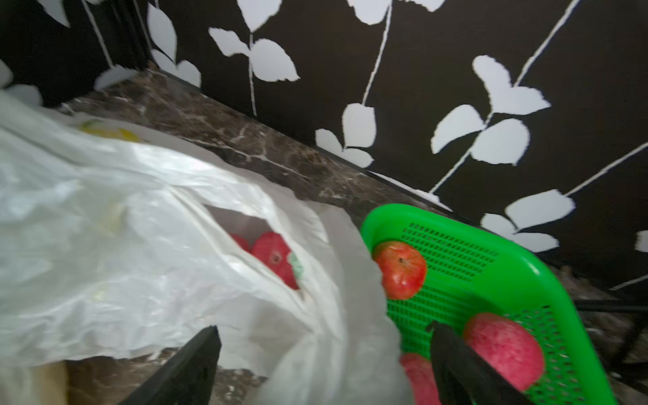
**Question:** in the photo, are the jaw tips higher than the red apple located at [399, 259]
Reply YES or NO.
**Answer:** NO.

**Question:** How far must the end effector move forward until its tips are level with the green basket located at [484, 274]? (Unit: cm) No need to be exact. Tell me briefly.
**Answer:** 20 cm ahead.

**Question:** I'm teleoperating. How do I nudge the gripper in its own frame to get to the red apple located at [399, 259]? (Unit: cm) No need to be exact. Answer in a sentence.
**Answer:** The hand-frame displacement from the fingertips to the red apple located at [399, 259] is 10 cm right, 10 cm down and 18 cm forward.

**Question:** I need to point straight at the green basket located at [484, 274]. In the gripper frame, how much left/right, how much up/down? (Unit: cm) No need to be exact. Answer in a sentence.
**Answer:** The in-plane displacement from the gripper axis to the green basket located at [484, 274] amounts to 24 cm right and 14 cm down.

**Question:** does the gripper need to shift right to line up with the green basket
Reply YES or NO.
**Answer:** YES.

